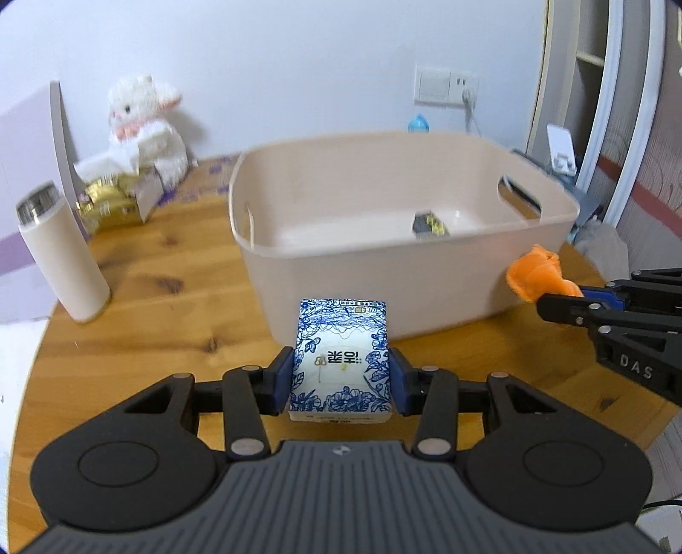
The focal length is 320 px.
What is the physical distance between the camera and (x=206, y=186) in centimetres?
50.3

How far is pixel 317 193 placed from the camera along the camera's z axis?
36.0 cm

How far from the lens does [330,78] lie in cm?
56.0

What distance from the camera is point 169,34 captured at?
405 millimetres

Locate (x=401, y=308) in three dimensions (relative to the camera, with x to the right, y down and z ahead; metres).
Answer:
(0.043, 0.022, 0.226)

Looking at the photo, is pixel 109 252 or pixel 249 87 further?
pixel 249 87

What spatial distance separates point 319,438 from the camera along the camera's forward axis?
8.11 inches

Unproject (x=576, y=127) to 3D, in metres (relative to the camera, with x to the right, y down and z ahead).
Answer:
(0.715, -0.460, 0.688)

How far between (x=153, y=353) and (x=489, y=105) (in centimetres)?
86.1

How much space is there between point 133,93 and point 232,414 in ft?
1.905

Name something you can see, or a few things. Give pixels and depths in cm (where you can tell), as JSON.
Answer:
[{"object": "gold tissue box", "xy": [115, 205], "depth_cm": 39.4}, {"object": "beige tub", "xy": [324, 277], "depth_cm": 18.6}, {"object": "white plush toy", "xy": [145, 124], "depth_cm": 42.8}, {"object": "white flask", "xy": [64, 264]}, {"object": "round wooden table", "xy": [149, 333], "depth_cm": 27.3}, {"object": "blue-and-white tissue pack", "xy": [341, 362], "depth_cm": 14.1}]

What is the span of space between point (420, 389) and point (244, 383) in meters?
0.058

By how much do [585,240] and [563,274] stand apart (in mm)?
268

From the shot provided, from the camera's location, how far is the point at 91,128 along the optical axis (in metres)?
0.467

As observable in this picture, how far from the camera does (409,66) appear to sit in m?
0.572

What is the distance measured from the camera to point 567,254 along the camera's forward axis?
36.2cm

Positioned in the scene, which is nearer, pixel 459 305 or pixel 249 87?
pixel 459 305

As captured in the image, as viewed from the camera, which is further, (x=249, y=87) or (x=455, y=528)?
(x=249, y=87)
